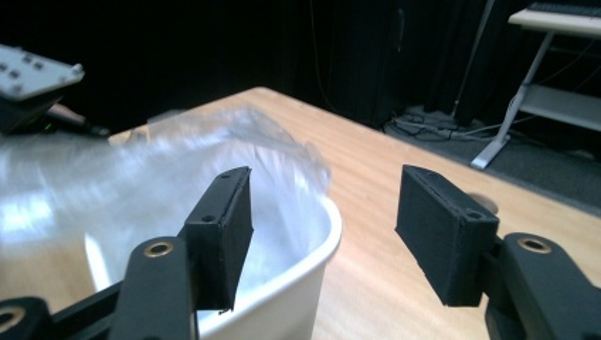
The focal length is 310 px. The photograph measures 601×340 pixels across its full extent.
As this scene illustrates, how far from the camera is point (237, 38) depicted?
1.158 metres

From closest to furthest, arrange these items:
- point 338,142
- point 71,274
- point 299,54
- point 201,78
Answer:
point 71,274 < point 338,142 < point 201,78 < point 299,54

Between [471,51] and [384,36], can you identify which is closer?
[384,36]

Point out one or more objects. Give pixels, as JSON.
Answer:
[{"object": "bag", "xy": [176, 163]}]

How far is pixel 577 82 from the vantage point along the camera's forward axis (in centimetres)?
163.4

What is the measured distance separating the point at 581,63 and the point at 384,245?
6.368ft

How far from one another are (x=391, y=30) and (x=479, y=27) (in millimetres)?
755

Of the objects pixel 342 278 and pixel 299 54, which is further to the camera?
pixel 299 54

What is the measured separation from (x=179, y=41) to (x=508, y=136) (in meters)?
1.942

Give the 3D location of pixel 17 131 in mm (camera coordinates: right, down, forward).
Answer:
(-203, -28, 220)

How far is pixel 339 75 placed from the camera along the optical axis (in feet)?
5.682

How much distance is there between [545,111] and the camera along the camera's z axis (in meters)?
1.655

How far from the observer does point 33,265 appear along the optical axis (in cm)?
32.8

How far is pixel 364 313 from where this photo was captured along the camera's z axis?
0.975 feet

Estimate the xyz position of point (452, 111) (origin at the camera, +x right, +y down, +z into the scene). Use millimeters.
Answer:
(1094, -419, 2197)

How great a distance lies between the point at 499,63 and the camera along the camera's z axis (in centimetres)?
189.1

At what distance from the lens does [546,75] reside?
1.680 m

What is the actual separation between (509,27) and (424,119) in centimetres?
69.9
